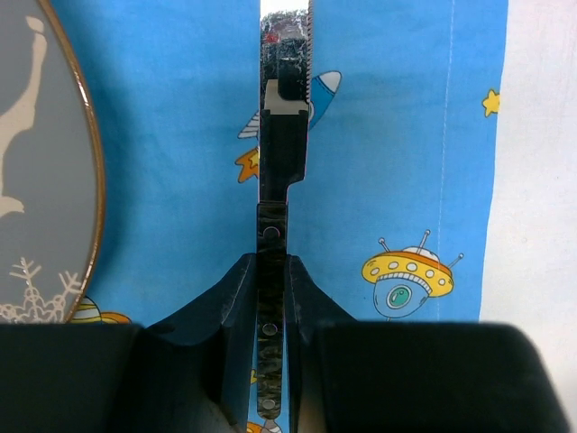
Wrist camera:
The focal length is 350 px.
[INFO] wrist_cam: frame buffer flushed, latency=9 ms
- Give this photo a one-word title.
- Knife
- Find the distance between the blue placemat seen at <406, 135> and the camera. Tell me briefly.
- Looks like 16.3 cm.
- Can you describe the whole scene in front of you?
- My black gripper fingers are at the bottom of the view, around a knife with a dark riveted handle. The knife lies over a blue cloth printed with cartoon space pictures. Part of a grey plate with a brownish rim and pale designs shows on the left, and a whitish surface is on the right.
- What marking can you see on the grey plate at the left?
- It has pale, cream-coloured designs, including branching shapes near the bottom.
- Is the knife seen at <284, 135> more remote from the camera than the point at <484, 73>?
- no
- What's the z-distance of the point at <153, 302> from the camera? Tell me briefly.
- Roughly 15.3 cm from the viewpoint.
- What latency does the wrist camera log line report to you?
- 9 ms
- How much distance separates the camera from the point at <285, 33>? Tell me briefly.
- Estimated at 10.7 cm.
